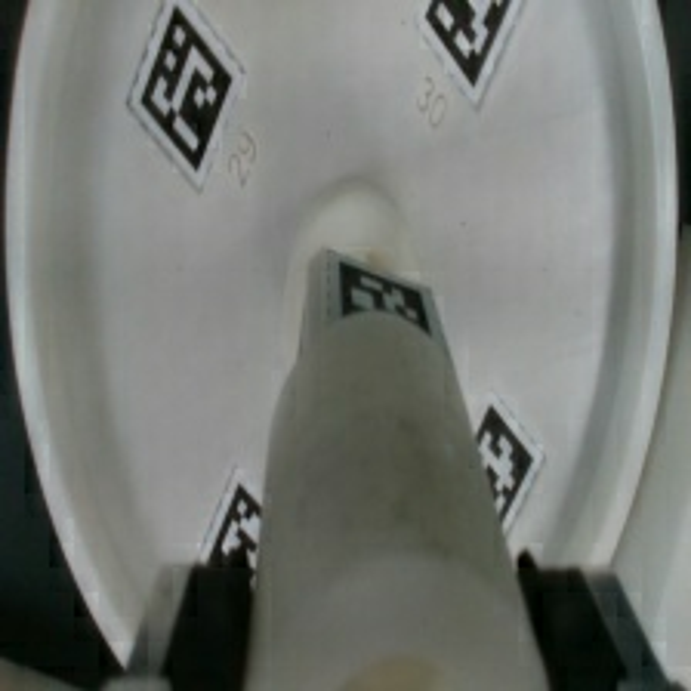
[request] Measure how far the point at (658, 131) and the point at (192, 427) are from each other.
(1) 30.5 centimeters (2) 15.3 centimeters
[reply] (2) 15.3 centimeters
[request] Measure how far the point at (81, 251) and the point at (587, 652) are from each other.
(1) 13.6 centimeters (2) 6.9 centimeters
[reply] (1) 13.6 centimeters
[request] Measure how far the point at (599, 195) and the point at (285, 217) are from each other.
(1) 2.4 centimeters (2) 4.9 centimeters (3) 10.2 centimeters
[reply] (3) 10.2 centimeters
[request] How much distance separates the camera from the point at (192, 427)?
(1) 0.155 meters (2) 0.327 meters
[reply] (1) 0.155 meters
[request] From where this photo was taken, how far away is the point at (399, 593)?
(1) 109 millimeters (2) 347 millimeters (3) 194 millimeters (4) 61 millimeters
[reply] (4) 61 millimeters
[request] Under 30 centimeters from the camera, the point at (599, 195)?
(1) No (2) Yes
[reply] (2) Yes
